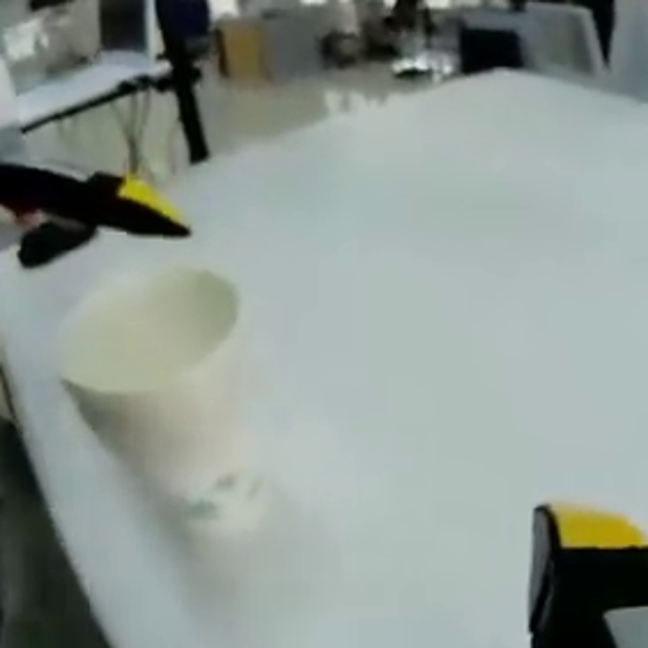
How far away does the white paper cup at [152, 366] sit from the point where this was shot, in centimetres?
Its depth is about 19.2 cm.
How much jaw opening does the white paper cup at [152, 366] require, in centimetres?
It's about 5.9 cm across.
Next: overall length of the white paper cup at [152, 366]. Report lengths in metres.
close to 0.098 m
